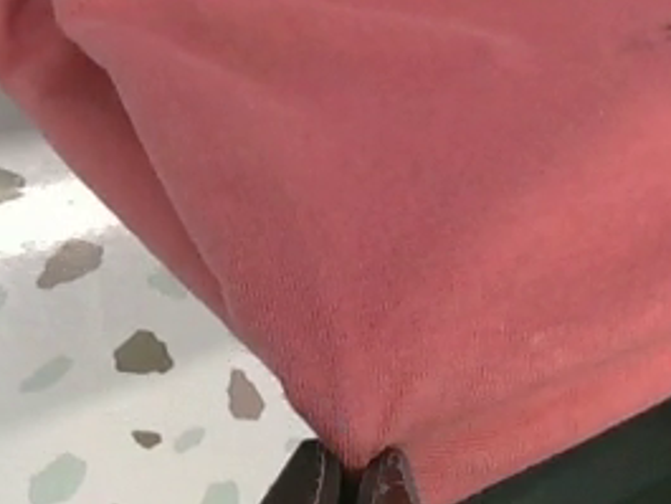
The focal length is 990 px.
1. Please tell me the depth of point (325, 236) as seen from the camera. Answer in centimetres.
~15.1 centimetres
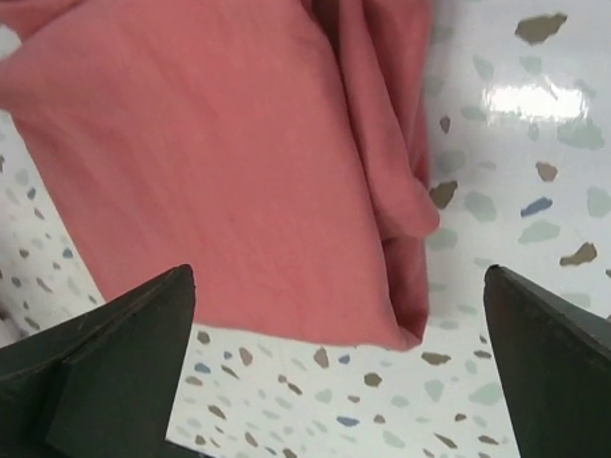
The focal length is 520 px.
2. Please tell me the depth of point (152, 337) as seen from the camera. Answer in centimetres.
~11.8 centimetres
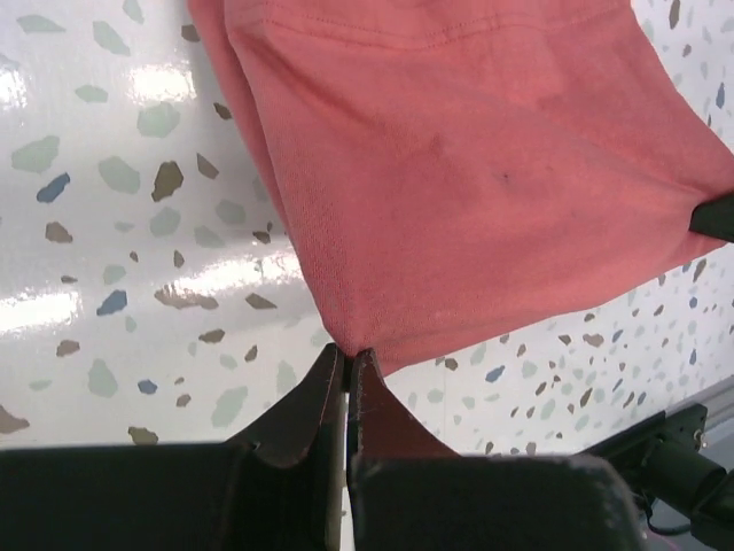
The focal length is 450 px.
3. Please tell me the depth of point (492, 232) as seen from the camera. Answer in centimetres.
~19.4 centimetres
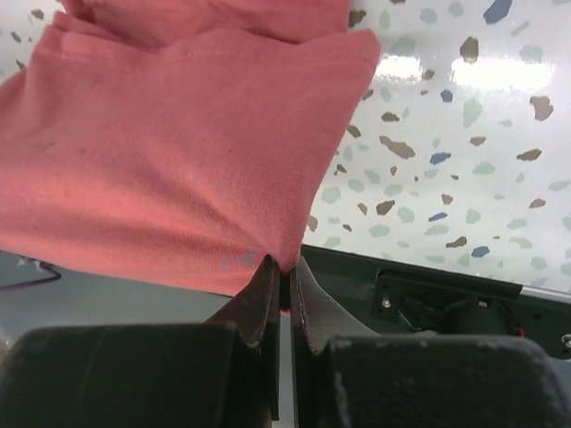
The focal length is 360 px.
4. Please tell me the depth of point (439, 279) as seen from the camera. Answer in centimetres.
~35.6 centimetres
